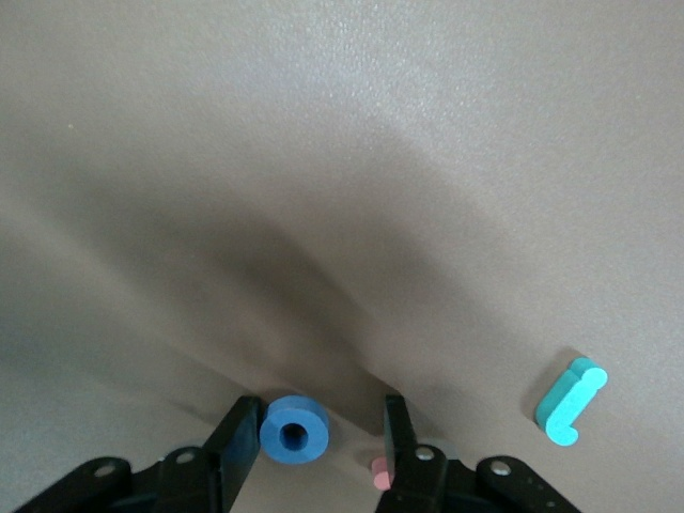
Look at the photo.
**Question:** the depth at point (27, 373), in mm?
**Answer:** About 146 millimeters.

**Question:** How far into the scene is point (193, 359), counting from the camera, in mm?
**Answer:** About 145 millimeters.

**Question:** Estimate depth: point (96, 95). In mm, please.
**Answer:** About 121 millimeters.

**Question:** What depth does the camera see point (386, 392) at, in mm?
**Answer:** About 149 millimeters.

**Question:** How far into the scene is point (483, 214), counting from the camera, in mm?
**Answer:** About 133 millimeters.

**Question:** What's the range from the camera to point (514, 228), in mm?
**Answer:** About 134 millimeters.

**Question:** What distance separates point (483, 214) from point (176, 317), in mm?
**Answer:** About 108 millimeters.

